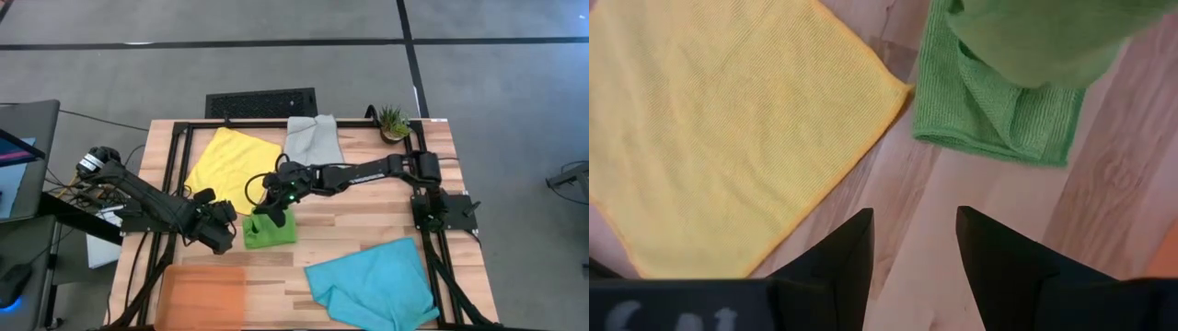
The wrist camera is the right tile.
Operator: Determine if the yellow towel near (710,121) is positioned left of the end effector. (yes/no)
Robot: yes
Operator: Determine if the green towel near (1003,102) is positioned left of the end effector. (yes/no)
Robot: no
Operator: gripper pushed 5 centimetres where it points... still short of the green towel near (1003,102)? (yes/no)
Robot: yes
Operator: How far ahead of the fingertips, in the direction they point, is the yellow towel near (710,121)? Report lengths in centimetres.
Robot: 16.5 centimetres
